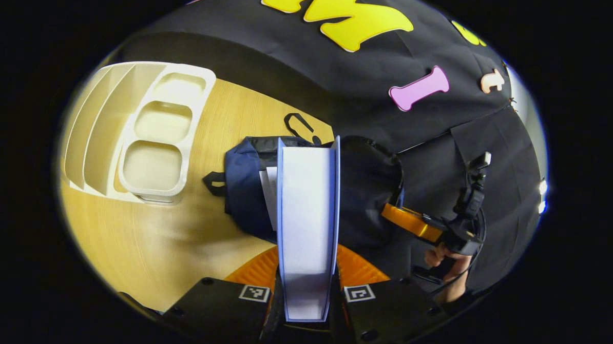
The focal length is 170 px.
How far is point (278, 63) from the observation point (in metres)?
0.40

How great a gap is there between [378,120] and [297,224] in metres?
0.63

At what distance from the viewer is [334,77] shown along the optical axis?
456mm

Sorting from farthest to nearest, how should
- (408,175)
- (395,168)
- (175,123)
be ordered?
(408,175), (395,168), (175,123)

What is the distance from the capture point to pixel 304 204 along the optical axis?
100 mm

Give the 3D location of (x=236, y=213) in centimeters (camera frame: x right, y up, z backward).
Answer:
(-15.8, -10.5, -33.9)

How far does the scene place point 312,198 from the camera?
0.10 metres

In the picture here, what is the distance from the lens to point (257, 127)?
482 mm

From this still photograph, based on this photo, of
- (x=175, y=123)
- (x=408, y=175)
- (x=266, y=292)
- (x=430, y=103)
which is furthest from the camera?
(x=408, y=175)

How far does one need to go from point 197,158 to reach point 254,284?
0.35 metres

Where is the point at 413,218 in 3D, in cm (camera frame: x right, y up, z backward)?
(15.9, -7.7, -19.9)

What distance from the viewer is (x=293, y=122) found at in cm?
59.8

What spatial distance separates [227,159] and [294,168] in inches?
12.64

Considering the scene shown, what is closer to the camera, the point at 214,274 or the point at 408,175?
the point at 214,274

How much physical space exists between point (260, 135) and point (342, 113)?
0.33m

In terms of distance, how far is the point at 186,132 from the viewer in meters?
0.18

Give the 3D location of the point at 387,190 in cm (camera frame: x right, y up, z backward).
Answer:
(13.6, -3.6, -25.1)

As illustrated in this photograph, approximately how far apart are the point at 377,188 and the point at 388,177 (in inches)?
1.15

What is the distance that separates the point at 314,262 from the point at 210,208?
302mm

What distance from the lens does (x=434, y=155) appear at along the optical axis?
2.061 feet

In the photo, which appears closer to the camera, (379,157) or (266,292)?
(266,292)

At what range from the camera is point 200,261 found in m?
0.24

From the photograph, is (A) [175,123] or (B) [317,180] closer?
(B) [317,180]
